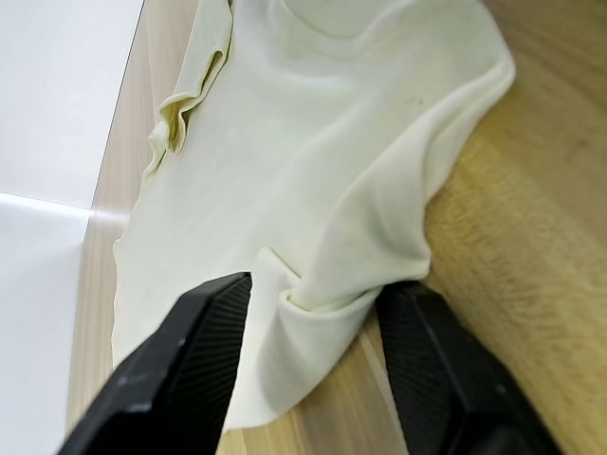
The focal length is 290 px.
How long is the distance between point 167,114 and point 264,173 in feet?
0.639

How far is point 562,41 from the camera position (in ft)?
0.228

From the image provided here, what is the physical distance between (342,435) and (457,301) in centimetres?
6.5

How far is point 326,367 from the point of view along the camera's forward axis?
97 millimetres

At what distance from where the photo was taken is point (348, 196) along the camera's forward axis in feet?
0.273

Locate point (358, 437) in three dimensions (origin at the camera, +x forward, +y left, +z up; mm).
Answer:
(99, -16, -66)

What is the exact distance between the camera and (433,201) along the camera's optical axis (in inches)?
3.10

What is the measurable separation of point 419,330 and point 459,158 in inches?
1.81

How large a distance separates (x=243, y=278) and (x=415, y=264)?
5.2 cm

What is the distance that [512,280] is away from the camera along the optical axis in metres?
0.072

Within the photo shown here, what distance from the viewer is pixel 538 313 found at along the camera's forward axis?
0.223 ft

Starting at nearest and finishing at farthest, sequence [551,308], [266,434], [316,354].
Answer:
[551,308] → [316,354] → [266,434]

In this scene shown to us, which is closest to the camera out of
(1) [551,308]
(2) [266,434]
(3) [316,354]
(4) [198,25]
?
(1) [551,308]

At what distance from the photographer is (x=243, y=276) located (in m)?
0.091

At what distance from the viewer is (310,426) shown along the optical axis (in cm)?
11.4

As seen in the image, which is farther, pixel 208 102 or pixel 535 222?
pixel 208 102

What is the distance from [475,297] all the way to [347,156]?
0.195 feet

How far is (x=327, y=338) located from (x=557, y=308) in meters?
0.059

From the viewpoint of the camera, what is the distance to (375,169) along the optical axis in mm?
79

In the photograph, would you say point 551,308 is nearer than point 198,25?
Yes

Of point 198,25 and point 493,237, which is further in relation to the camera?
point 198,25

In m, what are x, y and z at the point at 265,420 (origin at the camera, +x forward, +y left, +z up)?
(0.120, 0.019, -0.074)

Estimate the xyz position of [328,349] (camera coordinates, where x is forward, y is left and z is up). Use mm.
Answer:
(92, -6, -34)
